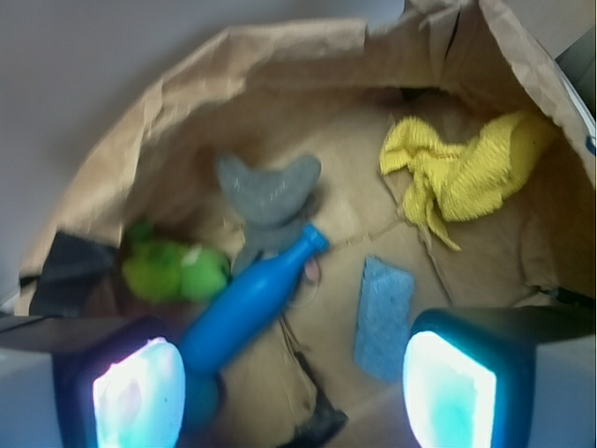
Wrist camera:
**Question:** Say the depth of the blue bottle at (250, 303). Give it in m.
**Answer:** About 0.174 meters

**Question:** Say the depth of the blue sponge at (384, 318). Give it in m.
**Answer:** About 0.178 meters

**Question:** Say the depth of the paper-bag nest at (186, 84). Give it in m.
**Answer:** About 0.128 meters

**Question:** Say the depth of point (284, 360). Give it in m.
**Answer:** About 0.195 meters

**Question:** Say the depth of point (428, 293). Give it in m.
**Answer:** About 0.197 meters

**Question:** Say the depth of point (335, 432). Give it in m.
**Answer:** About 0.192 meters

